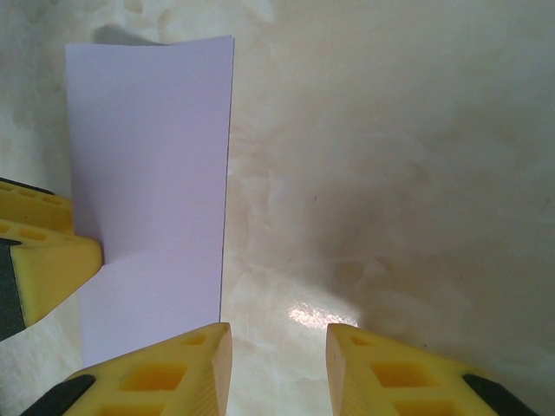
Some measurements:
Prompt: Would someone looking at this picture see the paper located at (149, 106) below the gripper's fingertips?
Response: no

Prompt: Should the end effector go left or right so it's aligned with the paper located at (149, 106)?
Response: left

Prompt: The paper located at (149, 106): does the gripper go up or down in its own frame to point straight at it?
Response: up

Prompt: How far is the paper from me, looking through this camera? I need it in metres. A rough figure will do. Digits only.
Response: 0.14

